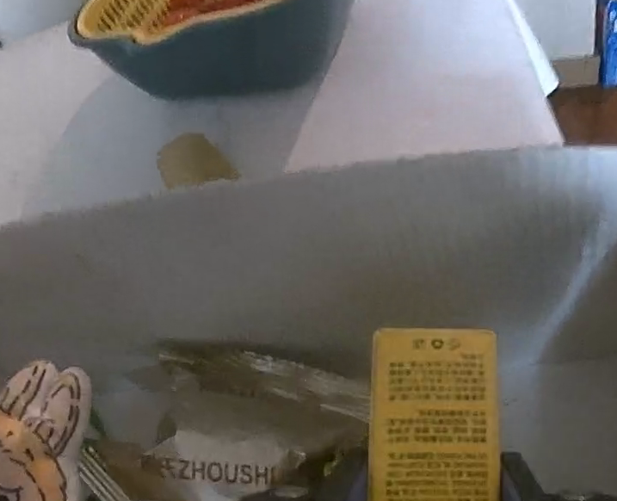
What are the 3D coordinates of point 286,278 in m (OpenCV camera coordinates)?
(-0.007, 0.008, 0.194)

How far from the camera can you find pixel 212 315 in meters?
0.212

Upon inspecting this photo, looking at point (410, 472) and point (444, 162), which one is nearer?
point (410, 472)

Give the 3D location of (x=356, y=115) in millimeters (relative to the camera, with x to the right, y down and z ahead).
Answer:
(24, -71, 332)

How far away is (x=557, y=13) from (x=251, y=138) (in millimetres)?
1056

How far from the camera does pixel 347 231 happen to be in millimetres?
174

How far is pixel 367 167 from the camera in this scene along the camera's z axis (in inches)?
6.12

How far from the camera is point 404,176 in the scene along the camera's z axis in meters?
0.156

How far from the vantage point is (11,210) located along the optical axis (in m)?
0.378

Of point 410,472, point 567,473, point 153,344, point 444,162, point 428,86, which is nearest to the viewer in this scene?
point 410,472

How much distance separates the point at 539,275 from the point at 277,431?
9.5cm

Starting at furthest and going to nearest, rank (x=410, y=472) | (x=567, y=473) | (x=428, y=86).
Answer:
(x=428, y=86) > (x=567, y=473) > (x=410, y=472)

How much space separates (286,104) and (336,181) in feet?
0.667

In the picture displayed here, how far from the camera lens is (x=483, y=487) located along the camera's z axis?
116 mm

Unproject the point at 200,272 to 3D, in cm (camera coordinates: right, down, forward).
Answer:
(-3.3, 0.6, 19.5)

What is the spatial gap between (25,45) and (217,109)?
0.281 metres

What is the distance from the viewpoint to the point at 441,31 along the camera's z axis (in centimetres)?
36.1

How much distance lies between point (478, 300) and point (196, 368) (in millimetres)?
99

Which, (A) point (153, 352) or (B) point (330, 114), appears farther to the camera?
(B) point (330, 114)

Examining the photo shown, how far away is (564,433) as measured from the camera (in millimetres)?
200

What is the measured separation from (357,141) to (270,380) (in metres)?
0.148

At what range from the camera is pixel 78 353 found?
242 millimetres

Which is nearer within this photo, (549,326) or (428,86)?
(549,326)
